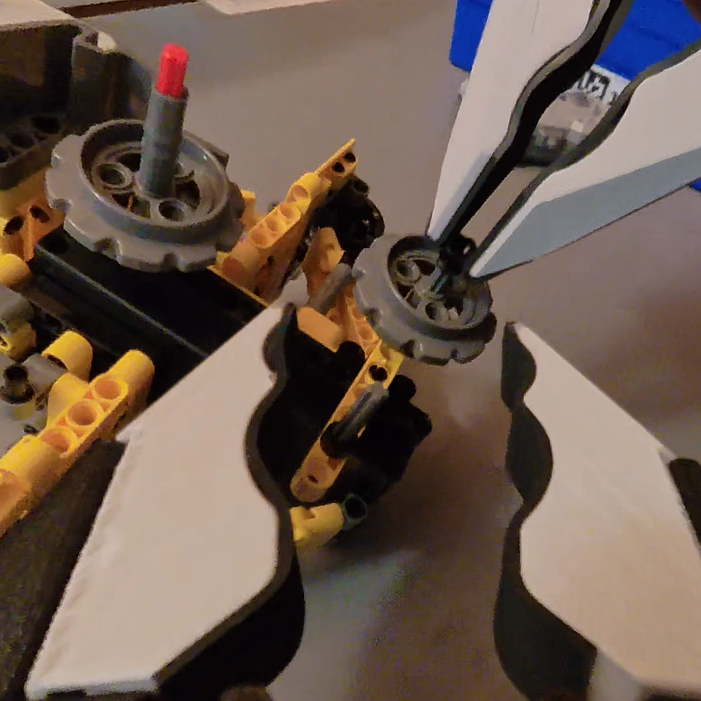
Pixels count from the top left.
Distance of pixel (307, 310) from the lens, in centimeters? I'd say 16.1 cm.
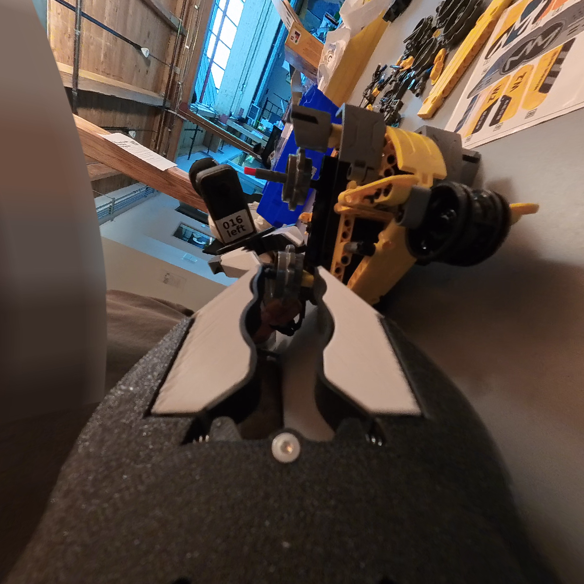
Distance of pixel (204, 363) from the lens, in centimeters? I'd say 7.6 cm.
